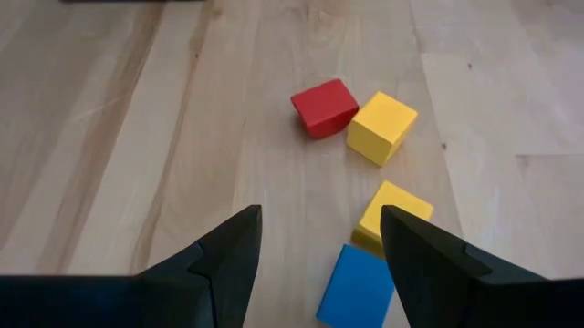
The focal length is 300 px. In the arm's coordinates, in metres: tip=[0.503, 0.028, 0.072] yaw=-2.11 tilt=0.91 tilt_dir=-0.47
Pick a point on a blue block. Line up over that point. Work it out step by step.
Blue block: at (357, 287)
Where the gripper would land: (321, 263)
Error right in the image ≈ 0.016 m
Error up in the image ≈ -0.017 m
Image right, in the arm's axes = (cos(yaw), sin(yaw)) = (cos(-2.11), sin(-2.11)) = (-0.513, -0.858)
Image up, in the arm's axes = (-sin(yaw), cos(yaw)) = (0.858, -0.513)
Move = error right × image right + error up × image up = 0.016 × (-0.513, -0.858) + (-0.017) × (0.858, -0.513) = (-0.023, -0.005) m
Target = tip + move = (0.503, 0.028) + (-0.023, -0.005) = (0.480, 0.023) m
Length of the move = √((-0.023)² + (-0.005)²) = 0.024 m
Lined up already (within 0.02 m)? 0.024 ≥ 0.02, so no
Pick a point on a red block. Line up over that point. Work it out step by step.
Red block: at (324, 107)
Where the gripper would land: (321, 263)
Error right in the image ≈ 0.006 m
Error up in the image ≈ 0.095 m
Image right, in the arm's axes = (cos(yaw), sin(yaw)) = (cos(-2.11), sin(-2.11)) = (-0.513, -0.858)
Image up, in the arm's axes = (-sin(yaw), cos(yaw)) = (0.858, -0.513)
Move = error right × image right + error up × image up = 0.006 × (-0.513, -0.858) + 0.095 × (0.858, -0.513) = (0.078, -0.054) m
Target = tip + move = (0.503, 0.028) + (0.078, -0.054) = (0.581, -0.026) m
Length of the move = √(0.078² + (-0.054)²) = 0.095 m
Lined up already (within 0.02 m)? 0.095 ≥ 0.02, so no
